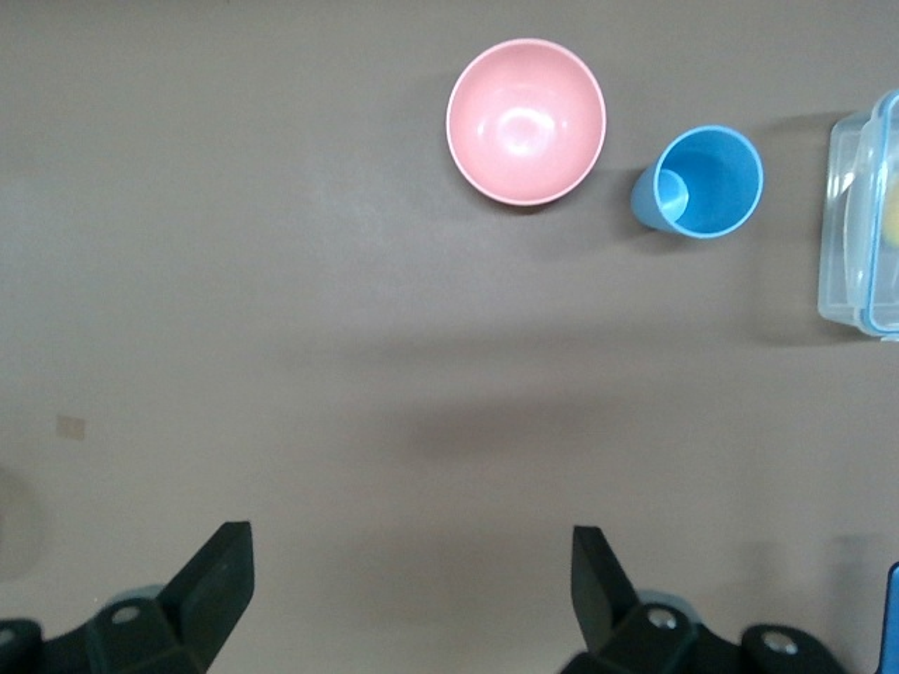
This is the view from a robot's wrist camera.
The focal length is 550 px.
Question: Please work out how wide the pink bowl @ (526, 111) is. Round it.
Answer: 14 cm

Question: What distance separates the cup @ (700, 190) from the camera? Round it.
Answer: 49 cm

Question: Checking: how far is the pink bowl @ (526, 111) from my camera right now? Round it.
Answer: 49 cm

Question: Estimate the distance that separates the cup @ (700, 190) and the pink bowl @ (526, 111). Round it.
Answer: 17 cm

